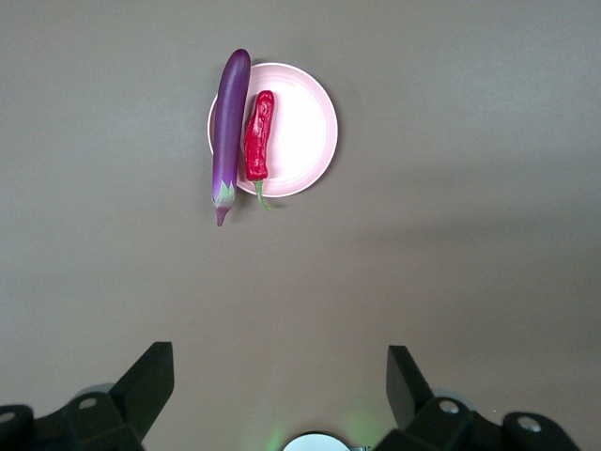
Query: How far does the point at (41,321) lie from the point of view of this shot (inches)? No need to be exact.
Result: 26 inches, roughly.
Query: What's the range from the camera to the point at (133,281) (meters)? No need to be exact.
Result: Approximately 0.64 meters.
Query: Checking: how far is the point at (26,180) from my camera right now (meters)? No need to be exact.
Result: 0.60 meters, roughly.
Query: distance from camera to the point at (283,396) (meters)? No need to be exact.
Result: 0.68 meters.
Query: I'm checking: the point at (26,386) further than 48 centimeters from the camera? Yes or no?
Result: yes
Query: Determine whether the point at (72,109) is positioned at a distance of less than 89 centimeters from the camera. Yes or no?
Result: yes
